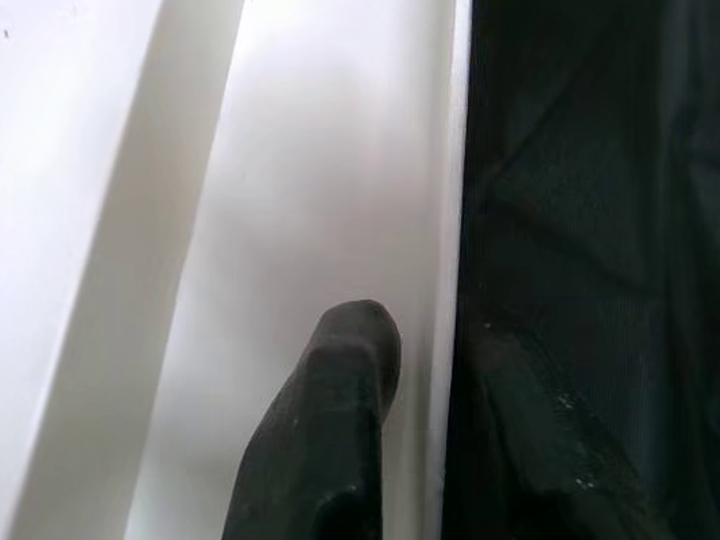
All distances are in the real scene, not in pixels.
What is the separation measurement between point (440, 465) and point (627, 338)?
5.9 centimetres

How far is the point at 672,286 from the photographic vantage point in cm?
11.5

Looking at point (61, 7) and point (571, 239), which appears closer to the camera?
point (571, 239)

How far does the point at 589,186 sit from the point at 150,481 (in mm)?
114

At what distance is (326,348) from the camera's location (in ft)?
0.237

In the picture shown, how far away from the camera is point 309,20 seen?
0.513ft

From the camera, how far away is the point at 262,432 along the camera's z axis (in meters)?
0.067

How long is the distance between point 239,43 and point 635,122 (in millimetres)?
106

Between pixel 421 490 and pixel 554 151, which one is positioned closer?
pixel 421 490

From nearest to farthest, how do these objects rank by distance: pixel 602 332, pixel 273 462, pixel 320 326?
pixel 273 462 → pixel 320 326 → pixel 602 332

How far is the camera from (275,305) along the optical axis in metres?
0.127

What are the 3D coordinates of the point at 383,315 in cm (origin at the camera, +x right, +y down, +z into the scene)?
(0.4, 0.8, 9.2)

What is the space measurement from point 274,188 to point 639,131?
8.9 centimetres

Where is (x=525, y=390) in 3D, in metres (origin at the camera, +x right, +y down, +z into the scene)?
(0.020, 0.014, 0.065)

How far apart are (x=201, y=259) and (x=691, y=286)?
0.361 feet

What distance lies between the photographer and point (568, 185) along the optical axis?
0.123 metres

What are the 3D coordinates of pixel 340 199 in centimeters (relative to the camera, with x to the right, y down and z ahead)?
(-0.5, -1.7, 13.5)

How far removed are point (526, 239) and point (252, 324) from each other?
0.209 feet

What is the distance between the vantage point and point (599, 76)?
134mm

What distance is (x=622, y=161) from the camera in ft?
0.411

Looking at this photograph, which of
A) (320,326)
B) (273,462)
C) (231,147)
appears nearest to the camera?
(273,462)

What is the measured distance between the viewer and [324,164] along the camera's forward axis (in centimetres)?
14.0
